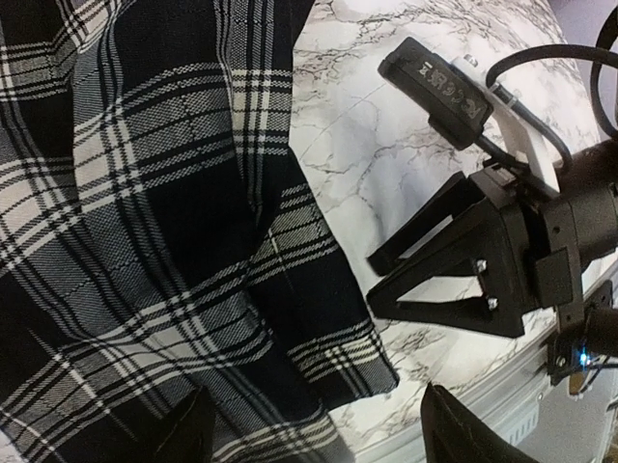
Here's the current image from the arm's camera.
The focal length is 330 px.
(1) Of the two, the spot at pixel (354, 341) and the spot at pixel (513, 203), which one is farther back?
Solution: the spot at pixel (354, 341)
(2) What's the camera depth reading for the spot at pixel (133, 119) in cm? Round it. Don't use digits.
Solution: ten centimetres
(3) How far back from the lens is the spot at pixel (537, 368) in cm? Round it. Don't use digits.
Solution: twenty-seven centimetres
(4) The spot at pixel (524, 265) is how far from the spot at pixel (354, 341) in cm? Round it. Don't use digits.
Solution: ten centimetres
